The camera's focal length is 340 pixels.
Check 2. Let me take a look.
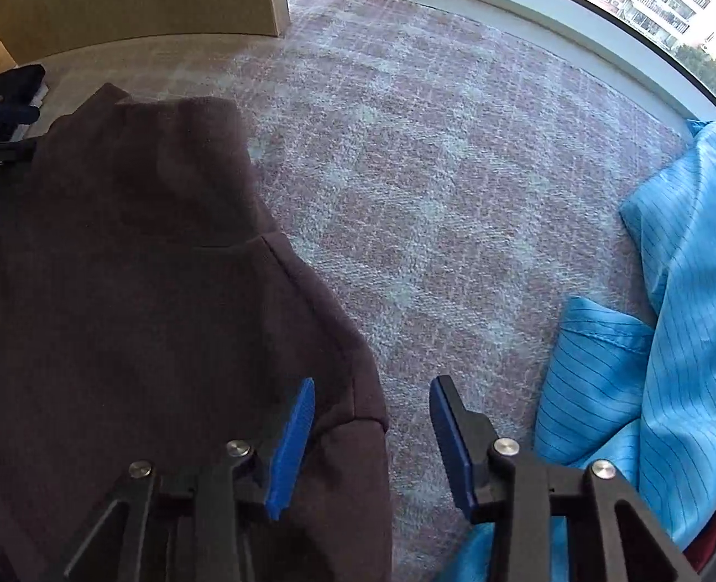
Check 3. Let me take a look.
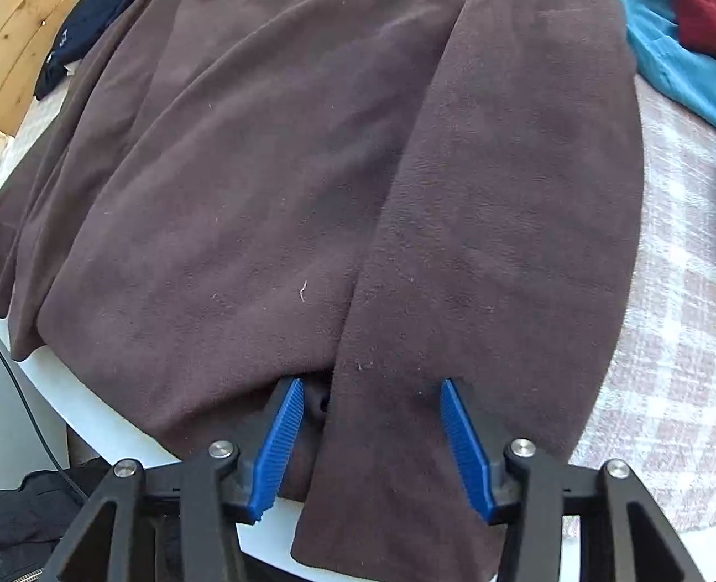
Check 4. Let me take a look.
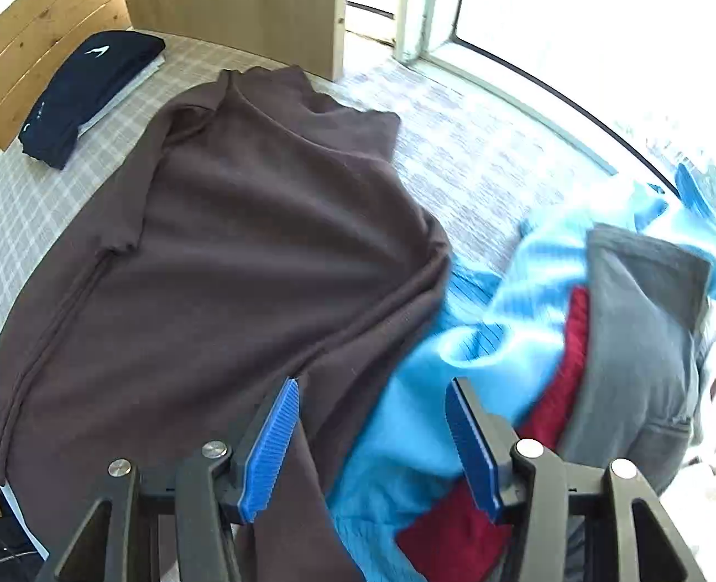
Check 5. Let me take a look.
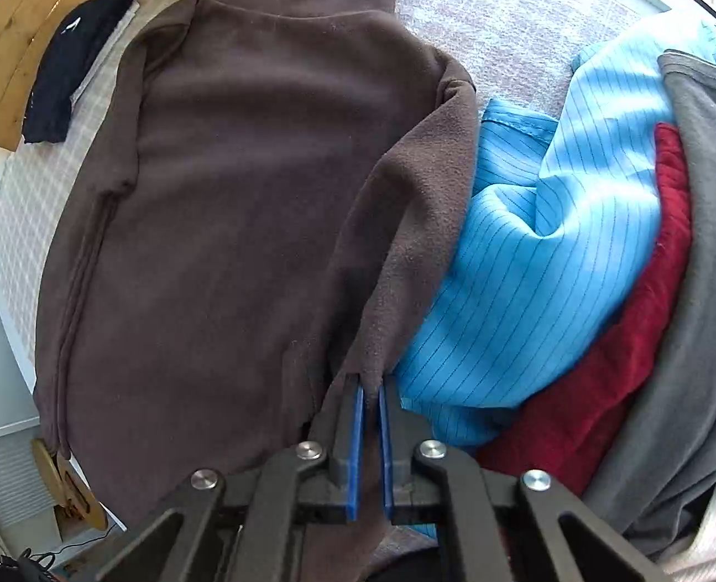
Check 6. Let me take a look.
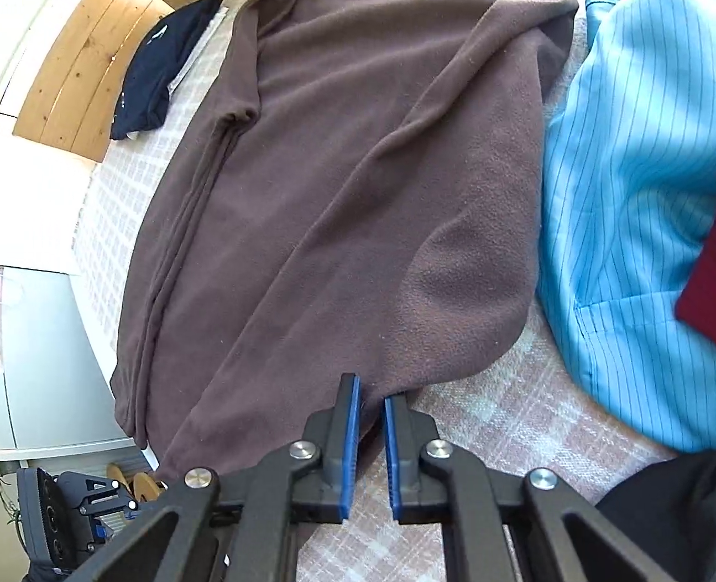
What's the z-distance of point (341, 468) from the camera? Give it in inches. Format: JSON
{"estimate_in": 3.0}
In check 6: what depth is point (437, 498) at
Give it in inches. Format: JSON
{"estimate_in": 2.6}
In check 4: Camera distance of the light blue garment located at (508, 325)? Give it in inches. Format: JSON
{"estimate_in": 7.0}
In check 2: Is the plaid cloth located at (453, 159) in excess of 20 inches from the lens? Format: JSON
{"estimate": false}
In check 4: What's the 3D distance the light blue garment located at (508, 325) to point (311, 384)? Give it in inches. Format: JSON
{"estimate_in": 4.8}
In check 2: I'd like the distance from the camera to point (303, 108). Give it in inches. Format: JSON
{"estimate_in": 7.0}
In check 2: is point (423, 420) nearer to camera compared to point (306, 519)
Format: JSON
{"estimate": false}
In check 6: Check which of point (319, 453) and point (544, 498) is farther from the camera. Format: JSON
{"estimate": "point (319, 453)"}
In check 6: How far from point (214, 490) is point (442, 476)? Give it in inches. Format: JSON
{"estimate_in": 2.1}
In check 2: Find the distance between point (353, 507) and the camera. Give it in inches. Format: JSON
{"estimate_in": 4.6}
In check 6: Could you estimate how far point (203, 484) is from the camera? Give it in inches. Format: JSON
{"estimate_in": 2.5}
